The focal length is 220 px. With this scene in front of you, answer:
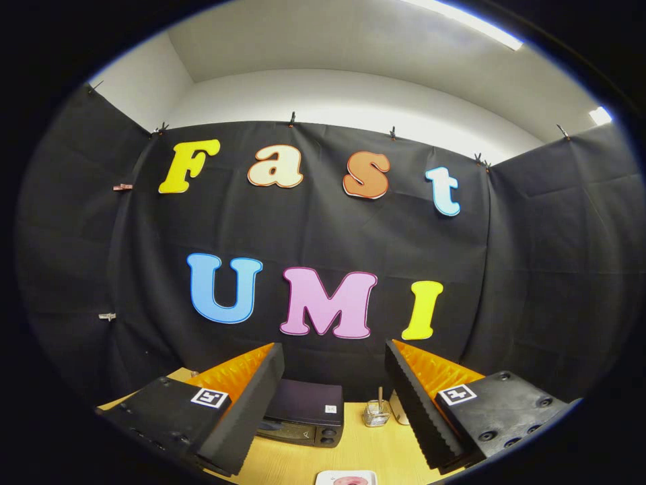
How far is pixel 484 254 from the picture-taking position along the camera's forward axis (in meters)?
0.95

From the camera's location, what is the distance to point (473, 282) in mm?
899

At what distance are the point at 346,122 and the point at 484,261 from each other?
1.20 m

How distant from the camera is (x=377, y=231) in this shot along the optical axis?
929mm

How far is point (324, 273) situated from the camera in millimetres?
854

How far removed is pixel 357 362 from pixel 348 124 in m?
1.41

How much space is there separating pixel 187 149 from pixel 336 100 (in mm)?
1001

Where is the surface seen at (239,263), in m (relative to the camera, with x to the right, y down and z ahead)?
(-0.334, 0.091, 0.837)

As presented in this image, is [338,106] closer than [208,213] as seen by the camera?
No

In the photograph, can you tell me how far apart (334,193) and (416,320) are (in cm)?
72.6

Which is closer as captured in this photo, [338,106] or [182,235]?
[182,235]

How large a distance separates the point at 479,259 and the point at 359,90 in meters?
1.52

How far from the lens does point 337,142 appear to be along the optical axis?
102.2cm

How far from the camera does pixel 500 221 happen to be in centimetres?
100.3

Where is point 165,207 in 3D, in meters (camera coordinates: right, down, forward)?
(-0.760, -0.199, 0.857)

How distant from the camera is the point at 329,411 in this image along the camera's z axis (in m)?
0.44

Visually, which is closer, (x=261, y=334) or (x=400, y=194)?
(x=261, y=334)

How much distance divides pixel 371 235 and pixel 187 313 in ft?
2.92

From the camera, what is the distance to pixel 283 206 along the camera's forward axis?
0.91 meters

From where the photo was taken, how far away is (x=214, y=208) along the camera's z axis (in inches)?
34.64

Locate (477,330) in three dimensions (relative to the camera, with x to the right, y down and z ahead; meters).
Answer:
(0.765, 0.498, 0.818)
